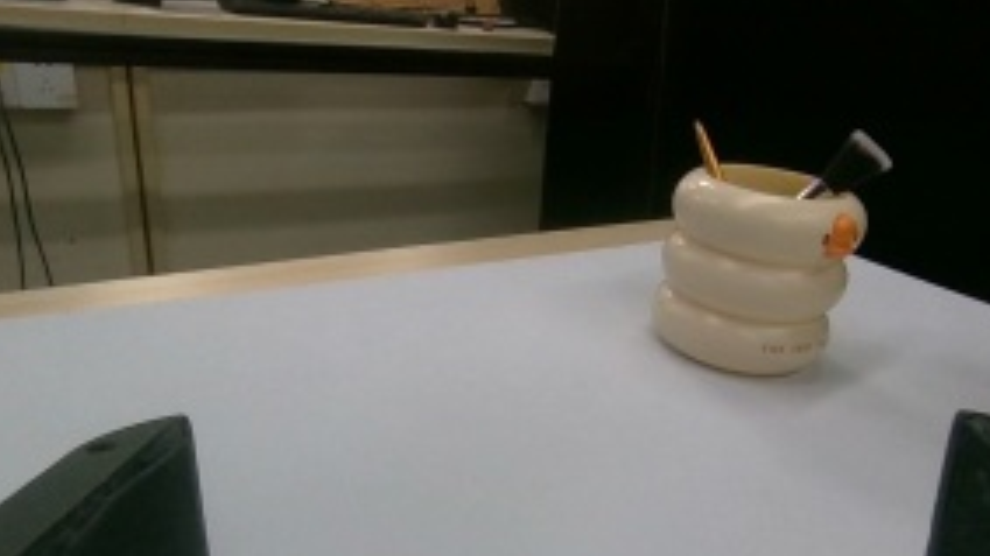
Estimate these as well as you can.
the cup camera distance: 382 mm
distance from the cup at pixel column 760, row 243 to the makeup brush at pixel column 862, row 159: 76 mm
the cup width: 94 mm
